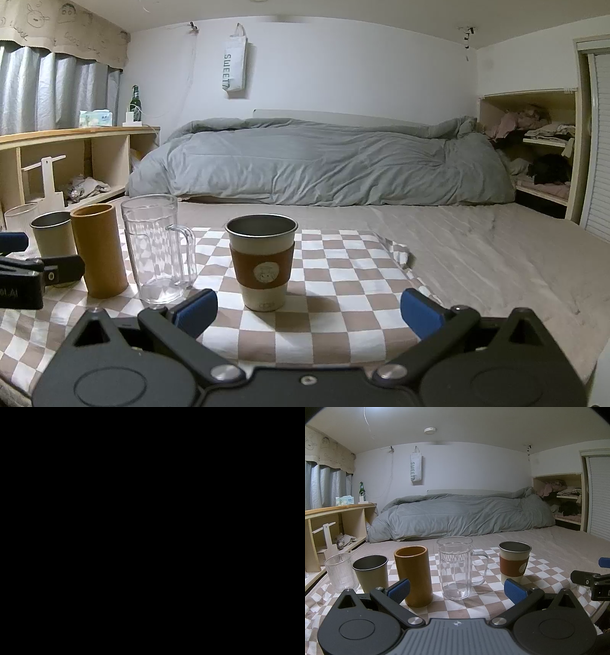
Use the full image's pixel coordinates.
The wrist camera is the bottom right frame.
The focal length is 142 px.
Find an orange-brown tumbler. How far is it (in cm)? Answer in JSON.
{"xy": [414, 574], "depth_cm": 25.9}
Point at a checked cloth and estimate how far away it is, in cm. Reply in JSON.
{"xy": [469, 609], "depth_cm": 27.4}
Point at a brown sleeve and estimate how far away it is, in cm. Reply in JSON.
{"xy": [513, 563], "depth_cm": 30.8}
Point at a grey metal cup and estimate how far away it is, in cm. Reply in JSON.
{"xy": [371, 573], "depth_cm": 23.3}
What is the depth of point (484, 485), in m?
1.51
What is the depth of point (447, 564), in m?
0.29
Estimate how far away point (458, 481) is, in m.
1.45
